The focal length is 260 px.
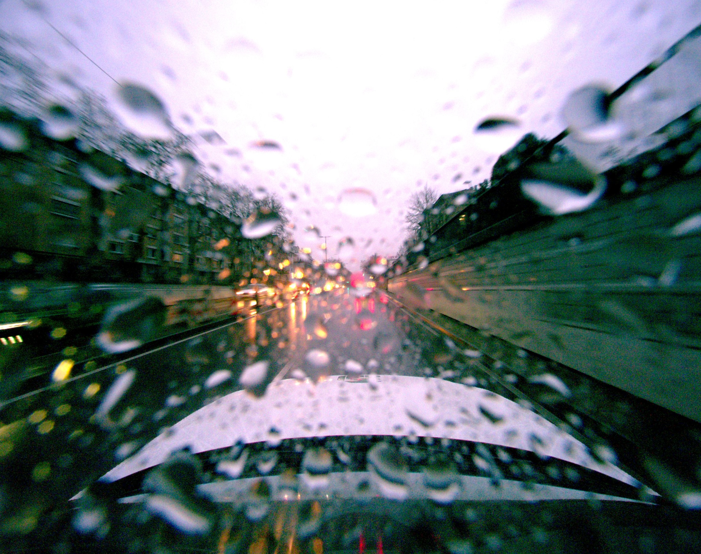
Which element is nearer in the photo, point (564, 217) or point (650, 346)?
point (650, 346)

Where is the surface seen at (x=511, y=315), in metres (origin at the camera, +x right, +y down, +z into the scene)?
(2.98, 0.75, 4.99)

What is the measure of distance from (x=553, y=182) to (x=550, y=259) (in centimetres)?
122

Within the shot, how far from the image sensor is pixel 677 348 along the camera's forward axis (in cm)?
237

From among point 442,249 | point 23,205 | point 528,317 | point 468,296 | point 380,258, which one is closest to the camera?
point 528,317

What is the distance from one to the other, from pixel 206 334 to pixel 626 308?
31.4ft

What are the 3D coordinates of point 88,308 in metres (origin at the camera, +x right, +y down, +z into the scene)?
(-7.06, 0.86, 6.93)

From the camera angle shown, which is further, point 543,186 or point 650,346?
point 543,186

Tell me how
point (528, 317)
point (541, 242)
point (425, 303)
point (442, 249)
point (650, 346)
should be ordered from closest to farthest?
1. point (650, 346)
2. point (541, 242)
3. point (528, 317)
4. point (442, 249)
5. point (425, 303)

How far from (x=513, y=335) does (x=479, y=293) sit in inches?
61.2

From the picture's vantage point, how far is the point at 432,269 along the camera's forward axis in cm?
1052

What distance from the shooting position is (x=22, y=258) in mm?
22470

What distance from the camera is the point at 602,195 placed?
10.2ft

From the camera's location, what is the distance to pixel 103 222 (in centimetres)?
2833

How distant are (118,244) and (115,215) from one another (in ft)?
10.7

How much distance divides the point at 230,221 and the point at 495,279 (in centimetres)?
929

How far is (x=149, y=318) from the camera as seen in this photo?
7905mm

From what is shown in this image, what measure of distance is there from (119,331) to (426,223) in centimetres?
3893

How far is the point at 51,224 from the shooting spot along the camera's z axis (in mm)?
23494

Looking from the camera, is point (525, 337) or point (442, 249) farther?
point (442, 249)

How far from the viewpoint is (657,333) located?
258 cm

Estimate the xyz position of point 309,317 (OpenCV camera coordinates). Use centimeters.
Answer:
(-427, 387, 2454)

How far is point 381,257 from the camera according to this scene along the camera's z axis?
72626 millimetres
